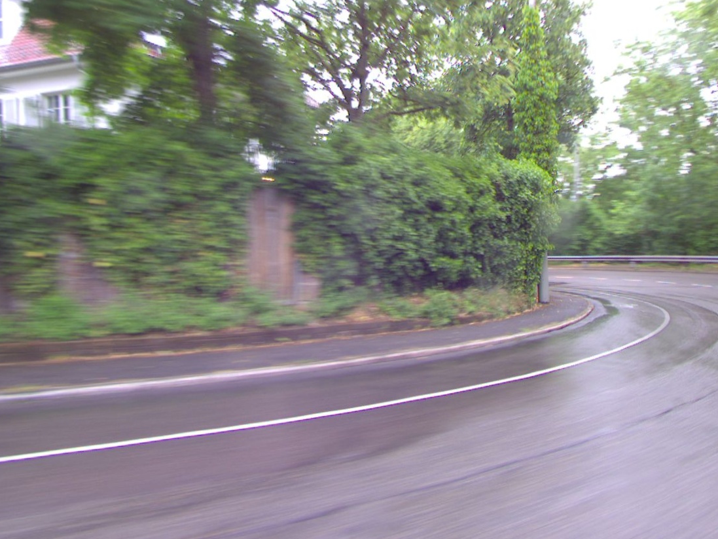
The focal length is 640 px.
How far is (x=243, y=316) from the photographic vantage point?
975 centimetres

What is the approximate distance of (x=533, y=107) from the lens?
60.9 ft

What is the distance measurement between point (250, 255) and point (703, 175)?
32.6 metres

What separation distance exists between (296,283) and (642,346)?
5741 mm

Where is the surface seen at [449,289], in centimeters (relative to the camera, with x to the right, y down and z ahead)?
(196, 42, 1390)

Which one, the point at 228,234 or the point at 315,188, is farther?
the point at 315,188

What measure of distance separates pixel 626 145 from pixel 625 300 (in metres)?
31.4

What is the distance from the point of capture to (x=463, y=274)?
15983mm

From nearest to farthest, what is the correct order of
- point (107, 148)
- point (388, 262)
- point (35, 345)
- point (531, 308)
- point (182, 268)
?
point (35, 345) < point (107, 148) < point (182, 268) < point (388, 262) < point (531, 308)

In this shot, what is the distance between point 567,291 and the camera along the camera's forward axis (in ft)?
73.0

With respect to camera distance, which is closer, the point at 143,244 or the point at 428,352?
the point at 143,244

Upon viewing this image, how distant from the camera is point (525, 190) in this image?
16.1 m

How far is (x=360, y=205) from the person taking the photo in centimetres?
1133

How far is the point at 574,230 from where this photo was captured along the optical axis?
47009 mm

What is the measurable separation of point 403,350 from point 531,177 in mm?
8437

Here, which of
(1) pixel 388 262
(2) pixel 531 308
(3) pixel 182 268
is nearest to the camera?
(3) pixel 182 268

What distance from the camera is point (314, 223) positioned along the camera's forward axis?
11.0 meters

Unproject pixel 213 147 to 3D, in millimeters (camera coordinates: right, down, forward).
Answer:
(-2174, -1750, 9581)

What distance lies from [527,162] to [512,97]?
306cm

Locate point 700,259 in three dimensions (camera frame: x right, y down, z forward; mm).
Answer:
(19933, -599, 37470)

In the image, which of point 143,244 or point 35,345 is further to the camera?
point 143,244

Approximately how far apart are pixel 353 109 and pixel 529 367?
8349mm

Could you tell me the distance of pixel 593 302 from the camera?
18760 millimetres
